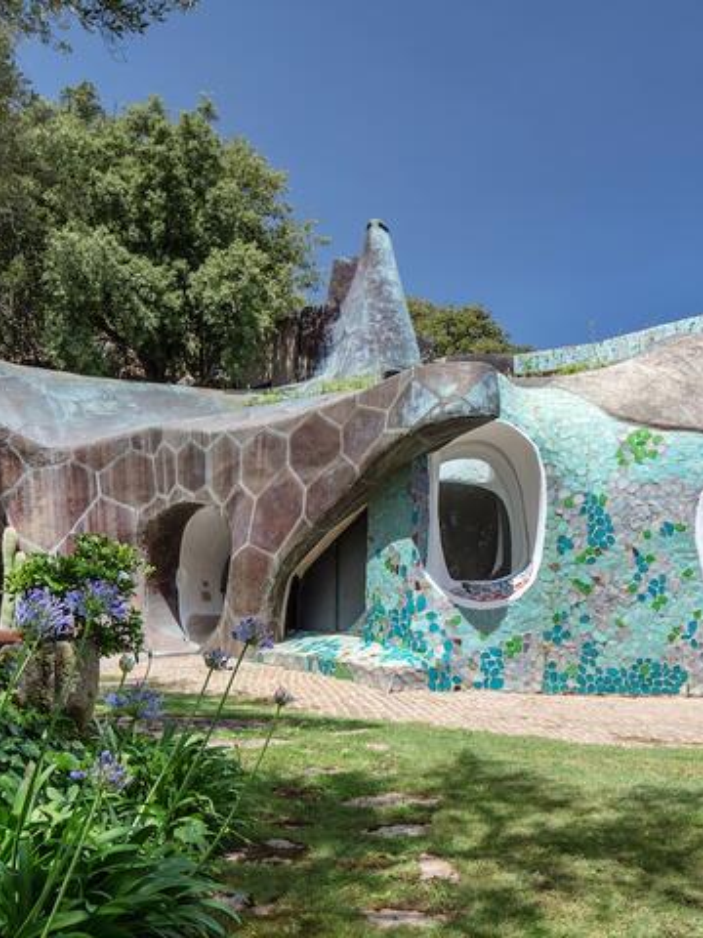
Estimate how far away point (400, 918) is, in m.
3.418
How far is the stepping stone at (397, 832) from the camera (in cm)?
451.2
